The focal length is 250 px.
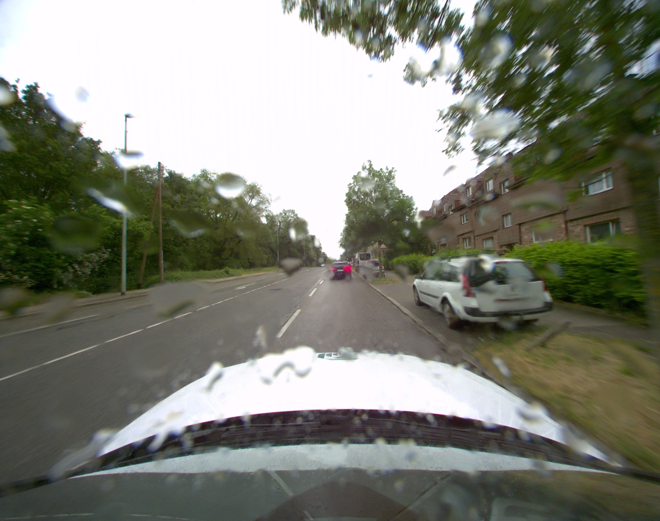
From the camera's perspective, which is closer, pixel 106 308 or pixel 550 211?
pixel 106 308

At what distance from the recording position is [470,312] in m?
4.62

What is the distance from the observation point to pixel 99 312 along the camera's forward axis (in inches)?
338

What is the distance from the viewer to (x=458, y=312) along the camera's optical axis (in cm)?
496

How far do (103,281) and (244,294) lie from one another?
17140mm

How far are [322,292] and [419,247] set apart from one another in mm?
20008

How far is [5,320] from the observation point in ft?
26.3

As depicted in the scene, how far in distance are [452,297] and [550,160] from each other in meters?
2.99

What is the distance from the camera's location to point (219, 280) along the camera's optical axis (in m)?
23.3

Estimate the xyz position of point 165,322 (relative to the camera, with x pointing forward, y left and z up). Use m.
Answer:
(6.29, 4.30, -1.60)

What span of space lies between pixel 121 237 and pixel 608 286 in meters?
21.3

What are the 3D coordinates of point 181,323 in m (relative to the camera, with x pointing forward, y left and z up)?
(6.24, 3.87, -1.60)

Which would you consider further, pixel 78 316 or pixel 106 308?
pixel 106 308

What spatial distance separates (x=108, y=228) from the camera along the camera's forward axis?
1393 centimetres

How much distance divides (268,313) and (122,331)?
3317 millimetres

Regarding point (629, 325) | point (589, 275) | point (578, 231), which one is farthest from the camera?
point (578, 231)

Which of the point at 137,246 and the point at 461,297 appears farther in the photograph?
the point at 137,246

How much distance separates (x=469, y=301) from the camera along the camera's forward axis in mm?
4678

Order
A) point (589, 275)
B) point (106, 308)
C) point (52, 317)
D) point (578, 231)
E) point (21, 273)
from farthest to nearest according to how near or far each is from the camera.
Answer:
point (578, 231)
point (21, 273)
point (106, 308)
point (52, 317)
point (589, 275)

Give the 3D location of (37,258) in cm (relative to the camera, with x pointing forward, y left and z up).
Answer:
(1104, 1326, 4)

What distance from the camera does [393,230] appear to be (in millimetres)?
16623

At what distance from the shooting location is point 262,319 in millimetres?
6586

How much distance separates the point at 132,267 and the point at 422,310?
85.2 feet
